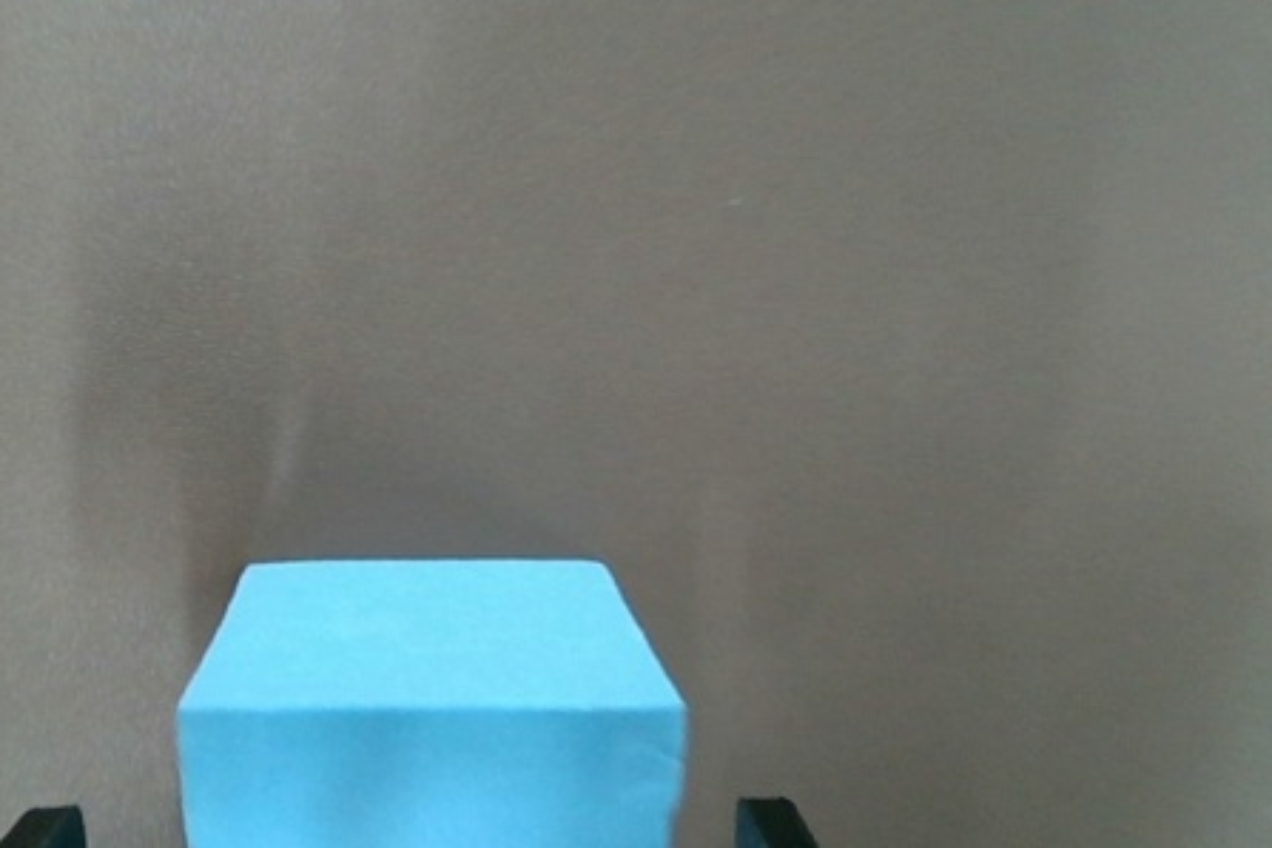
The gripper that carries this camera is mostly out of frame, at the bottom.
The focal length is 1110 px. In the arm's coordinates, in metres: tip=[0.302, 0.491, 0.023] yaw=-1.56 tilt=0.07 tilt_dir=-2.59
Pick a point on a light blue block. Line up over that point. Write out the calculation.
Light blue block: at (431, 749)
Going straight down, the gripper lands at: (412, 820)
Offset right in the image ≈ 0.003 m
Offset up in the image ≈ 0.029 m
Image right, in the arm's axes = (cos(yaw), sin(yaw)) = (cos(-1.56), sin(-1.56)) = (0.011, -1.000)
Image up, in the arm's axes = (-sin(yaw), cos(yaw)) = (1.000, 0.011)
Move = offset right × image right + offset up × image up = 0.003 × (0.011, -1.000) + 0.029 × (1.000, 0.011) = (0.029, -0.003) m
Target = tip + move = (0.302, 0.491) + (0.029, -0.003) = (0.331, 0.488) m
Distance to move = √(0.029² + (-0.003)²) = 0.029 m
Lined up to begin with (within 0.02 m)? 0.029 ≥ 0.02, so no
